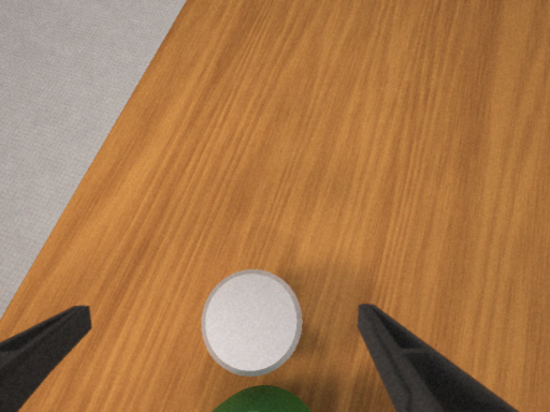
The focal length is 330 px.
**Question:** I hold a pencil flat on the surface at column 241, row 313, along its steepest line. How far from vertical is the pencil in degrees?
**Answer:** 90

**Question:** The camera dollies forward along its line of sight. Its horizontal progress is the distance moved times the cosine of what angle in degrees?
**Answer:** 71

